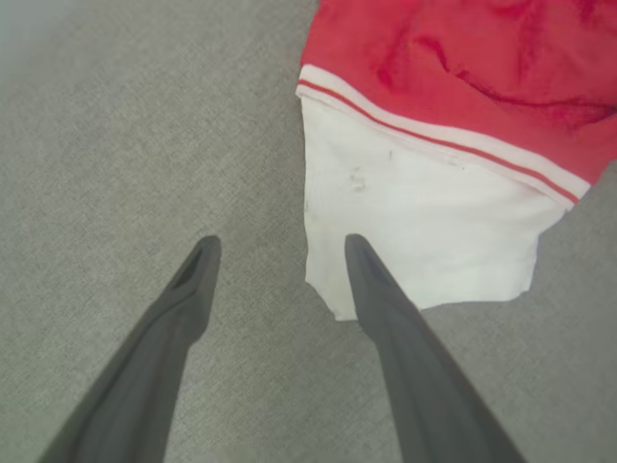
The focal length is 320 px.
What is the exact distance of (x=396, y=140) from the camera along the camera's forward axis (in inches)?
6.54

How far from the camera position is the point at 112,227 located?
186 mm

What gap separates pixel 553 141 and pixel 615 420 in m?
0.17

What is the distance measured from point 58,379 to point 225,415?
0.10 metres

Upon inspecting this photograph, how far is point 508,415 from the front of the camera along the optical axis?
0.18 metres

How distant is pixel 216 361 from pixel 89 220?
0.12 metres

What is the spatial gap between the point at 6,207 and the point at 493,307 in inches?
12.22

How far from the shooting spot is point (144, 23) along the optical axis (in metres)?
0.21

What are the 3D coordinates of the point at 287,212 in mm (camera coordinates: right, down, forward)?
(-12, -11, 182)

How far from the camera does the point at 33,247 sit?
189mm

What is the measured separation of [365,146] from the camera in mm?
165

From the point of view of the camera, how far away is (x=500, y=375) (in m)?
0.18

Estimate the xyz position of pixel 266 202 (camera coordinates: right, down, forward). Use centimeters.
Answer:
(-2.5, -1.7, 18.3)

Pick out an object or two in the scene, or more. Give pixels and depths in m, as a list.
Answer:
- white sleeve (418, 238): 0.168 m

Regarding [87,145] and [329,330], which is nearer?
[329,330]

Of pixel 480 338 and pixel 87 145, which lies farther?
pixel 87 145

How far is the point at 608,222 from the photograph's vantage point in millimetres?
183
